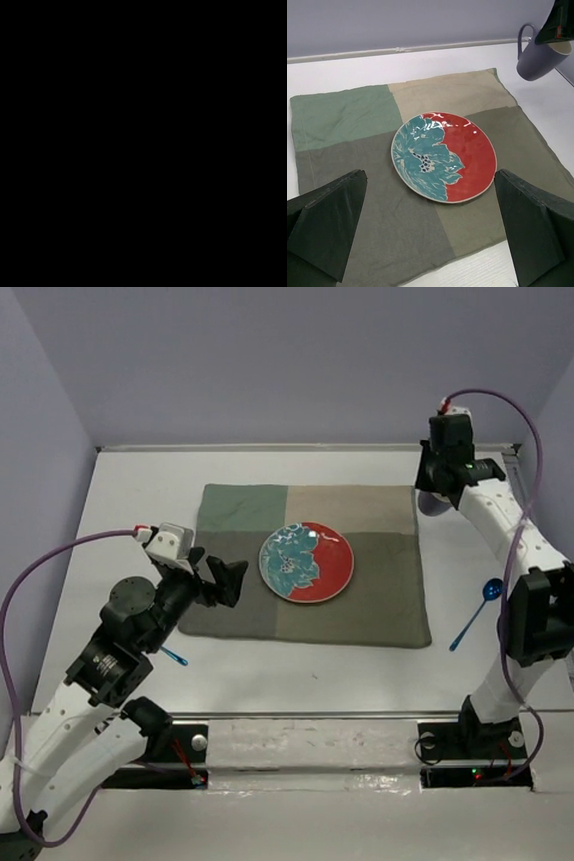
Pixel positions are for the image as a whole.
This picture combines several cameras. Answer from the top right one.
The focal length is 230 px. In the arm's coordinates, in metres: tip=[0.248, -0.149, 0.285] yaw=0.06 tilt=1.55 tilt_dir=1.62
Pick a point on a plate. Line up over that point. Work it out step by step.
Plate: pixel (444, 156)
Going straight down, the gripper lands at: (402, 262)
Offset right in the picture ≈ 0.067 m
Offset up in the picture ≈ 0.199 m
Picture right, in the arm's axes = (cos(yaw), sin(yaw)) = (cos(0.06), sin(0.06)) = (0.998, 0.060)
Picture up, in the arm's axes = (-sin(yaw), cos(yaw)) = (-0.060, 0.998)
Move = offset right · picture right + offset up · picture up = 0.067 · (0.998, 0.060) + 0.199 · (-0.060, 0.998) = (0.055, 0.203) m
Target = tip + move = (0.248, -0.149) + (0.055, 0.203) = (0.303, 0.054) m
Length of the move = √(0.055² + 0.203²) = 0.210 m
Lined up before moving (within 0.02 m)? 0.210 ≥ 0.02, so no
